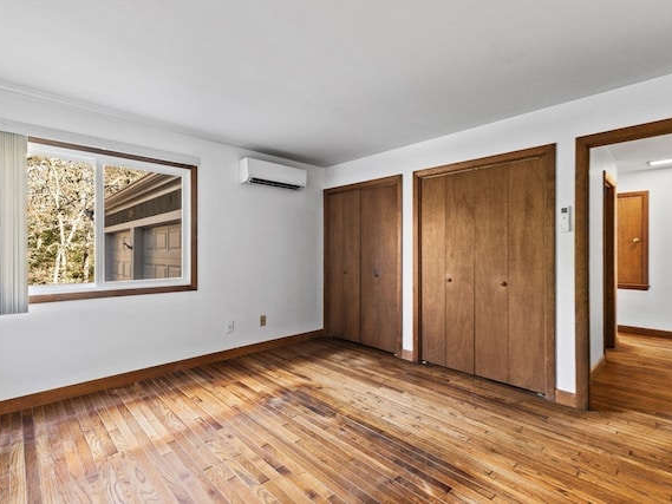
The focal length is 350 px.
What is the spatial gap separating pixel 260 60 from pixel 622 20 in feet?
6.42

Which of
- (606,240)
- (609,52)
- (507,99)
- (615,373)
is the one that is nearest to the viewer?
(609,52)

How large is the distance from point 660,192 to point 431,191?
3.57m

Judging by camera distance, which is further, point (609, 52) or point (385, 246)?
point (385, 246)

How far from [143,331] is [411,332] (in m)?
2.65

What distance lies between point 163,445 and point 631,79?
12.7ft

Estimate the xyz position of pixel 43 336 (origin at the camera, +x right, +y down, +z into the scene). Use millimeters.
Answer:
(-2264, 658, 2738)

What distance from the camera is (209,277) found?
3.70 metres

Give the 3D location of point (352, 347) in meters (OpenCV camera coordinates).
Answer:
(0.21, 1.18, 4.28)

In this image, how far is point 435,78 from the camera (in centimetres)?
233

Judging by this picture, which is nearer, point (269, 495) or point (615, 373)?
point (269, 495)

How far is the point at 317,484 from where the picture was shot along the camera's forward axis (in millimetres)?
1790

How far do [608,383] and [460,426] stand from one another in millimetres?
1791

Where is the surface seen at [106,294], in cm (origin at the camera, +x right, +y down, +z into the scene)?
(-197, 37, 304)

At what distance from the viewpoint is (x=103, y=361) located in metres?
3.01

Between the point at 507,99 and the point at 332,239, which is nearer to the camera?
the point at 507,99

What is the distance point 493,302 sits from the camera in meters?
3.12

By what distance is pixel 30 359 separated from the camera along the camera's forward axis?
2685 mm

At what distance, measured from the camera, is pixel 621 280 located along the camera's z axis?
16.3 ft

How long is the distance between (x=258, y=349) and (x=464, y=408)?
2.40 m

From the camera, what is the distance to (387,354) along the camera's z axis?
398 centimetres

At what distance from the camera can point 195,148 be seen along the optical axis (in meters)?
3.58

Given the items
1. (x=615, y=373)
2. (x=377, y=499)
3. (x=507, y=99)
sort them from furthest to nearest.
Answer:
1. (x=615, y=373)
2. (x=507, y=99)
3. (x=377, y=499)
